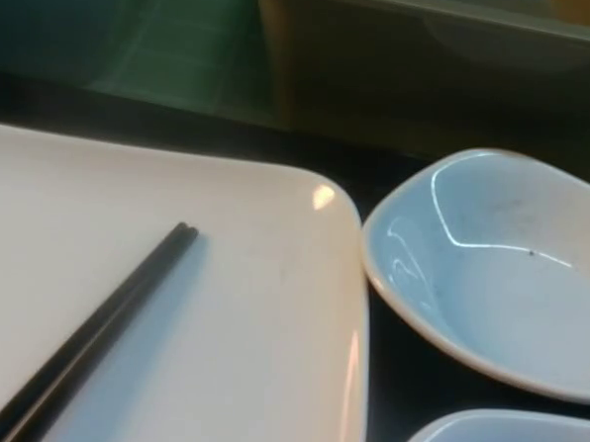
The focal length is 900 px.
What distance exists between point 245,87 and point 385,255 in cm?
17.5

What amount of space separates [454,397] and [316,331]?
53mm

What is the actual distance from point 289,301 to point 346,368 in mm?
40

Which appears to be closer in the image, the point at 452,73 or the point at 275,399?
the point at 275,399

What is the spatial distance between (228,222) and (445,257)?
0.087 meters

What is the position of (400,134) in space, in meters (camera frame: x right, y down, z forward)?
(0.049, -0.041, 0.421)

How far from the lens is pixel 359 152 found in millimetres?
401

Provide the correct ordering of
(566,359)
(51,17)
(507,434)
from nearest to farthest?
(507,434) < (566,359) < (51,17)

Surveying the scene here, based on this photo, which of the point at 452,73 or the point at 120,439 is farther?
the point at 452,73

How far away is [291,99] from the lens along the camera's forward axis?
16.48 inches

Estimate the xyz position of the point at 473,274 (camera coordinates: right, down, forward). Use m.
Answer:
(0.071, 0.022, 0.356)

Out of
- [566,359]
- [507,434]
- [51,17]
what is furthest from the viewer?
[51,17]

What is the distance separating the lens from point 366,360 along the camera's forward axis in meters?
0.289

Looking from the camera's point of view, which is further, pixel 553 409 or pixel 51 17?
pixel 51 17

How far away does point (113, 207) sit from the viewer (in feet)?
1.167

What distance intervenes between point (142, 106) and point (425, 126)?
127mm

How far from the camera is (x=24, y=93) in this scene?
1.360 feet

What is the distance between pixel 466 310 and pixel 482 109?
0.105 metres

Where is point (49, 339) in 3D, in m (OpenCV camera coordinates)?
(-0.078, 0.038, 0.308)

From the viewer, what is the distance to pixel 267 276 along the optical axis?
1.109 feet

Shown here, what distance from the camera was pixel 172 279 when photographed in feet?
1.097

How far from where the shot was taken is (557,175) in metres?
0.366

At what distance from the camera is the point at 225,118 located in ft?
1.352
